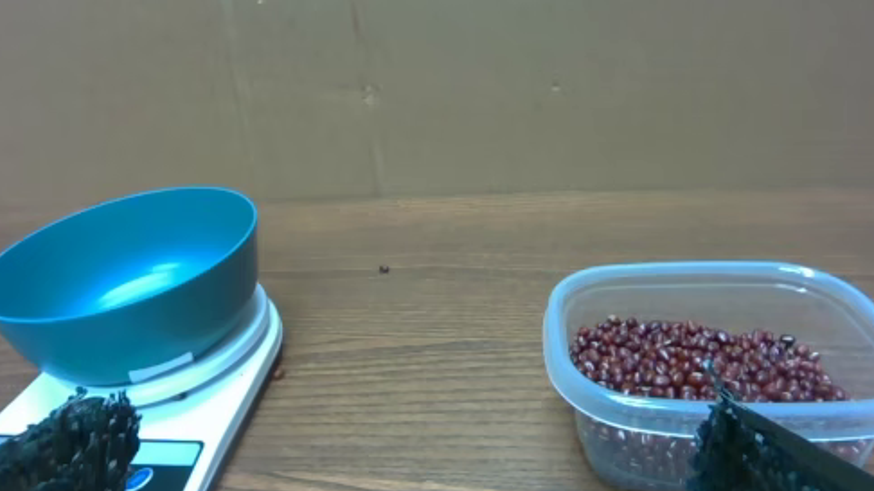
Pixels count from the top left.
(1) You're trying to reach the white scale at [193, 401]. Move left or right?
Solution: Left
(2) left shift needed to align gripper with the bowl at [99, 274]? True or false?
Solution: True
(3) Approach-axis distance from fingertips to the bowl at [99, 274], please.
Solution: Roughly 11.7 inches
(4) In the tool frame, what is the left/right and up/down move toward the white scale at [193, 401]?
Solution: Left by 5.4 inches and down by 6.8 inches
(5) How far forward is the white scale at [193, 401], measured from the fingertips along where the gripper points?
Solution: Roughly 7.7 inches
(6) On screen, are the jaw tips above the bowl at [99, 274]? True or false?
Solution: False
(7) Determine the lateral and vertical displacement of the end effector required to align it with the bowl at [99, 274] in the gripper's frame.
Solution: Left by 9.4 inches and down by 5.7 inches
